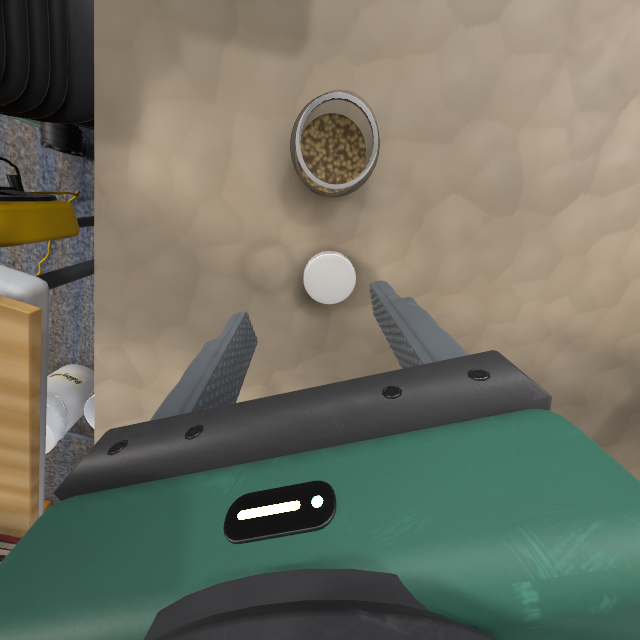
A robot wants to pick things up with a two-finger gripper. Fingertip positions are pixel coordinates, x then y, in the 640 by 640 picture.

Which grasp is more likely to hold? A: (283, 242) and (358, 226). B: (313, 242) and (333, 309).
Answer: B

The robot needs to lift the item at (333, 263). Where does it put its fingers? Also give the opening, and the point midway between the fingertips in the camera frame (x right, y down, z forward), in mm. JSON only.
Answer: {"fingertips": [[293, 283], [364, 269]], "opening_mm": 74, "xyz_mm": [9, -45, 288]}

